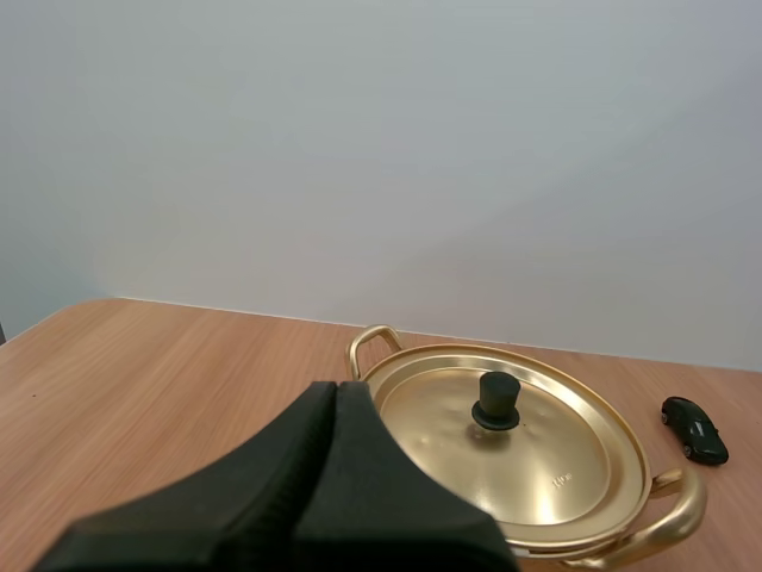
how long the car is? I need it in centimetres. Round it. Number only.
6

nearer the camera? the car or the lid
lid

